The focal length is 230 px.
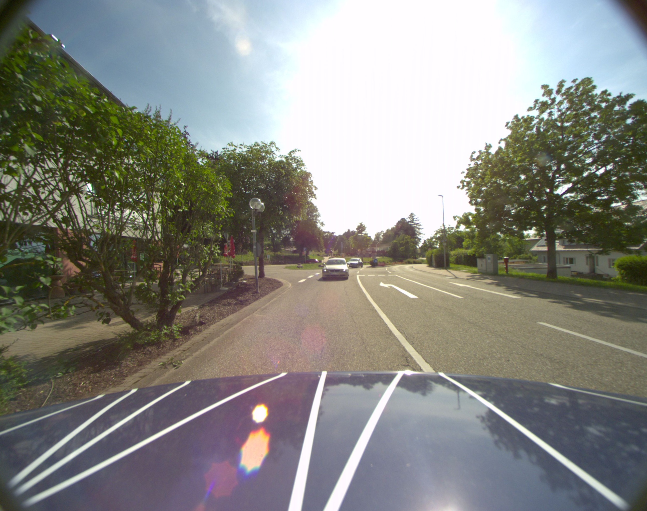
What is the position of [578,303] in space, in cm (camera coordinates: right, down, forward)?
(803, 145, 719)

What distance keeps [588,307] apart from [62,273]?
38.8ft

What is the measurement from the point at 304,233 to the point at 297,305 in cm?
5688

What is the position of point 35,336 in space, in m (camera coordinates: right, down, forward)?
(-2.83, 0.77, 2.22)

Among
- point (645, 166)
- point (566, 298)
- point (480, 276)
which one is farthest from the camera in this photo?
point (480, 276)

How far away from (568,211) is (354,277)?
12.2 meters

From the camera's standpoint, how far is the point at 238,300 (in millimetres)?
8067

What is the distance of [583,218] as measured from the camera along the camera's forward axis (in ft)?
35.8

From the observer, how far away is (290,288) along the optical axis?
1169 cm

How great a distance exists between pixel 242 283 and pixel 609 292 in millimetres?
15277

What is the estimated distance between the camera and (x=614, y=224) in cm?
1012

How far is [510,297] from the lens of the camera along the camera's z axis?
28.2ft

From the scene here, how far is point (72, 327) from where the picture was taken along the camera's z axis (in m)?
2.49

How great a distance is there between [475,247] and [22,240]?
22594mm

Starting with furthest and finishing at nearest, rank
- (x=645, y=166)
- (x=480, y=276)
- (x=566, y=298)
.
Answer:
(x=480, y=276) → (x=645, y=166) → (x=566, y=298)

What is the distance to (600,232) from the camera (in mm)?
11027

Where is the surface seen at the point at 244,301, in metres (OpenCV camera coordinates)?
(-2.79, 1.53, 7.95)

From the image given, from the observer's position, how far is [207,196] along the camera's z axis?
15.5 feet

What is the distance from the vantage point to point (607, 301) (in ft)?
23.7

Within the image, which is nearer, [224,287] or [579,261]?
[224,287]

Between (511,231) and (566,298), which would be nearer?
(566,298)

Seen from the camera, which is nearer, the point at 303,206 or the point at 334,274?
the point at 303,206

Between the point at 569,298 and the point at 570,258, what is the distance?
45988mm
